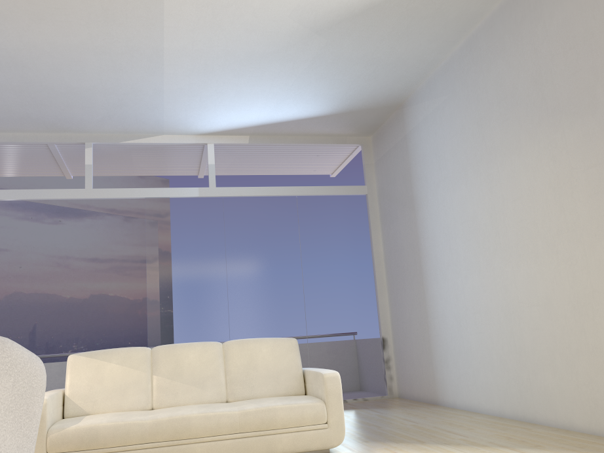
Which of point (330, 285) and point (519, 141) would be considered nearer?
point (519, 141)

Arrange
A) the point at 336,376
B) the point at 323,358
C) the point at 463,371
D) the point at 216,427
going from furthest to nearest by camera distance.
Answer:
the point at 323,358 > the point at 463,371 > the point at 336,376 > the point at 216,427

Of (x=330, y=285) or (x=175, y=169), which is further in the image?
(x=175, y=169)

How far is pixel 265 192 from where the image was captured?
25.5 feet

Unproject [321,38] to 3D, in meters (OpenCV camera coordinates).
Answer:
(0.18, -1.78, 5.47)

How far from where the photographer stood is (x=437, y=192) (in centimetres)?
634

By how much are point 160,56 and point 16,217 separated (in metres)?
7.50

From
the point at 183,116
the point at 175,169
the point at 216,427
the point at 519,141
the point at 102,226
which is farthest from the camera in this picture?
the point at 102,226

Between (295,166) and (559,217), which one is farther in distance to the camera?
(295,166)

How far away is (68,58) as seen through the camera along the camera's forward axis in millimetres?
5485

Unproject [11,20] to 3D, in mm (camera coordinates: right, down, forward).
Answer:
(-2416, -1711, 4806)

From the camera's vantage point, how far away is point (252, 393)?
466 centimetres

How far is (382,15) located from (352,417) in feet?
13.0

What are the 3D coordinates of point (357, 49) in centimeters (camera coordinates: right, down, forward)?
(55, -175, 574)

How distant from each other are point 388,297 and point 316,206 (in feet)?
5.11

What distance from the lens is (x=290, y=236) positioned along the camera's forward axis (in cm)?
774

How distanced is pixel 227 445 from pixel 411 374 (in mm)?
3655

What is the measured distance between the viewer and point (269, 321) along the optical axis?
7449 millimetres

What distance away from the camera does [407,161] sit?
708 cm

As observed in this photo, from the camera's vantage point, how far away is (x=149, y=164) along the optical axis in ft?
27.9

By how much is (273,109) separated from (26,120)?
2.91 metres

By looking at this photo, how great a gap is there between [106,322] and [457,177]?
940 centimetres

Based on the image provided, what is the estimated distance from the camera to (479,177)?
551cm
